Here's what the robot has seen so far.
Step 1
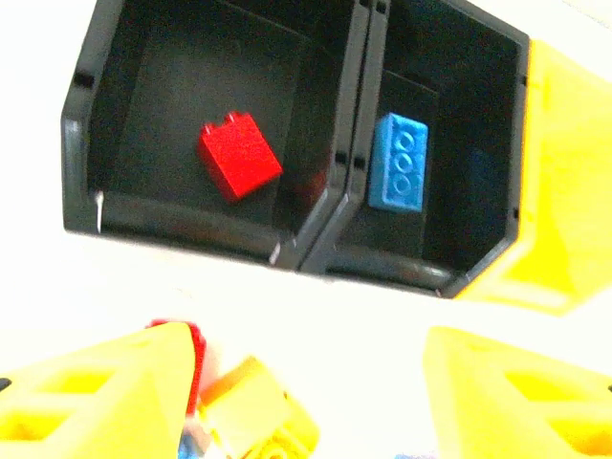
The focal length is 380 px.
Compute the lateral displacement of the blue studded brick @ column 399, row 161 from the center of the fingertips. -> Right: 2.5 inches.
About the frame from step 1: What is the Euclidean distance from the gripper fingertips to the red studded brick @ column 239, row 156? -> About 5.4 inches.
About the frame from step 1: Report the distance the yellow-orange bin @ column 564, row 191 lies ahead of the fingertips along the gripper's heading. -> About 8.7 inches.
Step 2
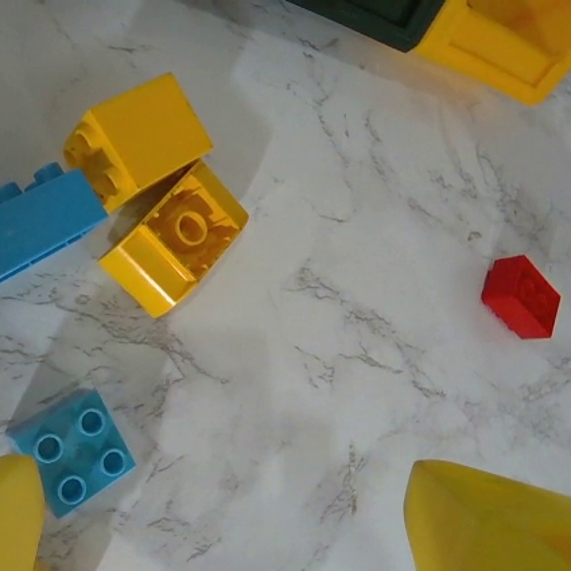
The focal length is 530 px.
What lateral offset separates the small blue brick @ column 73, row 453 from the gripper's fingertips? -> Left: 2.0 inches.
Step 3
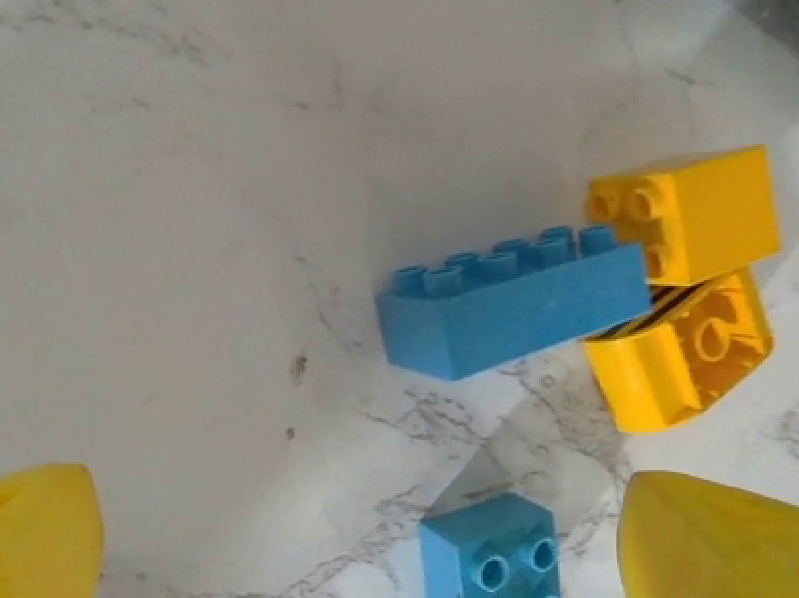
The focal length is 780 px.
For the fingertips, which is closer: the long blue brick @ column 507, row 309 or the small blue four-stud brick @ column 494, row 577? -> The long blue brick.
